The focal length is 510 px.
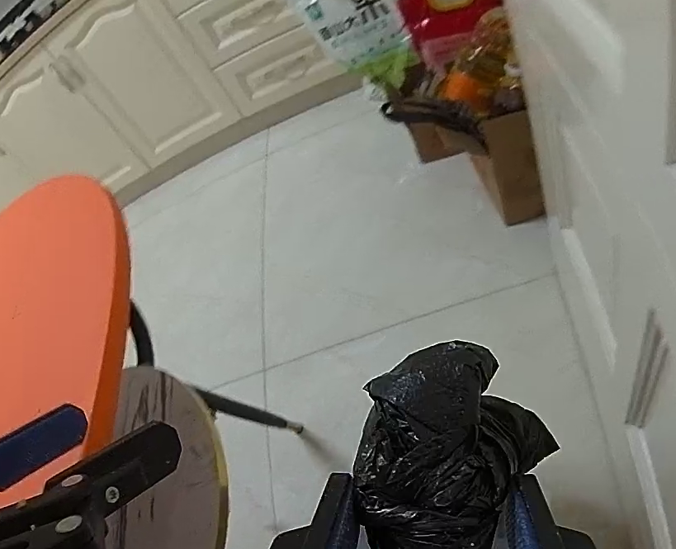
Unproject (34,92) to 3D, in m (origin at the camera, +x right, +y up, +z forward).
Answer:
(-1.100, 0.686, 1.511)

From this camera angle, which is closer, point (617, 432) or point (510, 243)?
point (617, 432)

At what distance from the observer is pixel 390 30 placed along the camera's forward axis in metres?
1.36

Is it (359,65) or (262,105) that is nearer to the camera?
(359,65)

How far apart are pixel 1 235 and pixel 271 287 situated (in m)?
0.86

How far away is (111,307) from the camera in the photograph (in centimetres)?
28.3

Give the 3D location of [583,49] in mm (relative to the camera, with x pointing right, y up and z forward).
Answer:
(169, 174, 318)

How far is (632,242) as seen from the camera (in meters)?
0.35

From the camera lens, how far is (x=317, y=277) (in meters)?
1.25

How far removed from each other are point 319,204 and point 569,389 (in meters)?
0.83

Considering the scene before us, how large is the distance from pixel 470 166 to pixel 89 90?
1.30 m

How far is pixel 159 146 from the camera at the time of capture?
5.851ft

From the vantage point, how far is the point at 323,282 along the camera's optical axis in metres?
1.23

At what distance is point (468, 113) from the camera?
929mm

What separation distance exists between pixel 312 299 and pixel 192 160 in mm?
924

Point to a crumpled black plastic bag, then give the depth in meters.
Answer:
(445, 466), 0.102 meters

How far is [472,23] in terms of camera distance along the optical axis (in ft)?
3.46

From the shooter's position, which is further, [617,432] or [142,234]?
[142,234]
